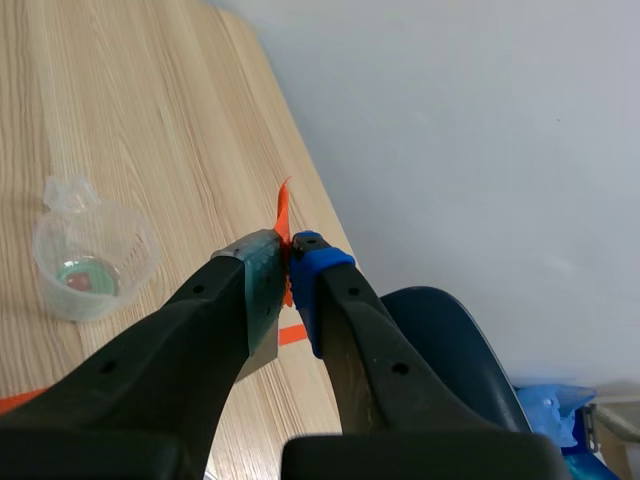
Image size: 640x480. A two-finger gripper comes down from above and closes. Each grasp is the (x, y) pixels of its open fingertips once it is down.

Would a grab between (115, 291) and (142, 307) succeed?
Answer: Yes

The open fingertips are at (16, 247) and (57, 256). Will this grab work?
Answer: Yes

